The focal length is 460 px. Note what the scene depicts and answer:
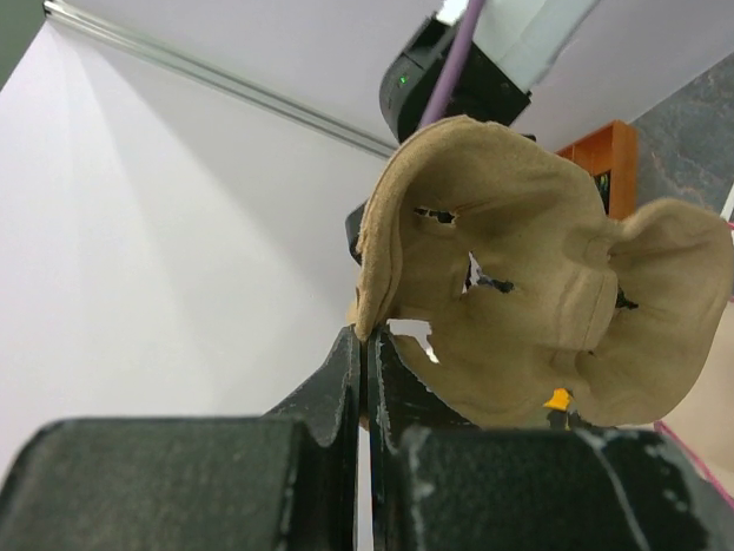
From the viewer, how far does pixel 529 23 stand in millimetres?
225

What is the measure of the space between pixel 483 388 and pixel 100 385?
2.066 ft

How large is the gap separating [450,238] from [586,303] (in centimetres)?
6.1

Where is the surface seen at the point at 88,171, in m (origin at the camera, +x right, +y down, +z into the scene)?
(-0.444, -0.165, 0.735)

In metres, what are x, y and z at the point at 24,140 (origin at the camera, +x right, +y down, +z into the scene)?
(-0.530, -0.208, 0.713)

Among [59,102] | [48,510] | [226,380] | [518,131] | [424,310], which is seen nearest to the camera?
[48,510]

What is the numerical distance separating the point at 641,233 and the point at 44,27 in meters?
0.980

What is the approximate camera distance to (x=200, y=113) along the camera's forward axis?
33.43 inches

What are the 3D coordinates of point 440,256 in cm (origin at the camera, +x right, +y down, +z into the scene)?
(2.9, -0.7, 18.2)

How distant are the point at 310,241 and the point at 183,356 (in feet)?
0.970

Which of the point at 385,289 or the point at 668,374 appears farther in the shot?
the point at 668,374

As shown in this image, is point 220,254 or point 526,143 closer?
point 526,143

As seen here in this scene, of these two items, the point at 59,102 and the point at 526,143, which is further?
the point at 59,102

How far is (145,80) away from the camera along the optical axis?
82.7cm

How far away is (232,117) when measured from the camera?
872mm

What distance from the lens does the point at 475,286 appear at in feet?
0.644

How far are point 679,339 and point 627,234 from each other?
0.266 ft

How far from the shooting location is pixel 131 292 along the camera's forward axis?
0.696 metres

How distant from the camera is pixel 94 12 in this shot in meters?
0.808

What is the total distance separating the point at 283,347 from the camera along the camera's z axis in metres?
0.759

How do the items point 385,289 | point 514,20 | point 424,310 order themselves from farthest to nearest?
point 514,20
point 424,310
point 385,289

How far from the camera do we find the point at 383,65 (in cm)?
79.7

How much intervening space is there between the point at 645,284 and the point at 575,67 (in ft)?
2.150
